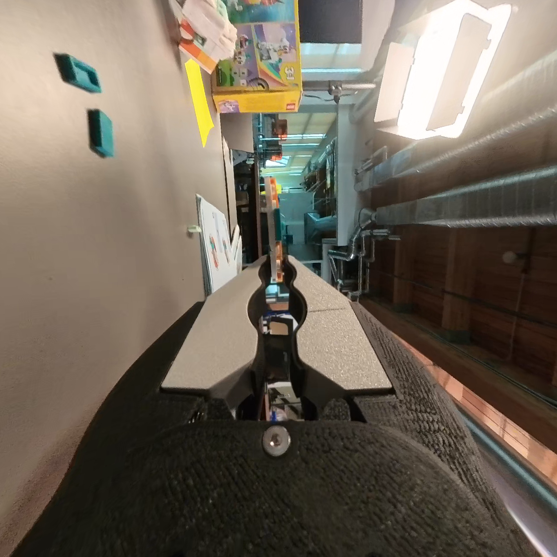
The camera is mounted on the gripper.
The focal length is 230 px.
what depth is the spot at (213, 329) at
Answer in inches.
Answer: 3.3
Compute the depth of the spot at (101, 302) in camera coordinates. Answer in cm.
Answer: 9.6
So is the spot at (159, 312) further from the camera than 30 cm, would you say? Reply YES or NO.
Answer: NO
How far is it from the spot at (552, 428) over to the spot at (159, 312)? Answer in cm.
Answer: 298.7
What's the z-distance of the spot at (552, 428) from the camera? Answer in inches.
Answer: 71.4
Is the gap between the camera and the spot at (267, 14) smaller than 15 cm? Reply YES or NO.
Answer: NO
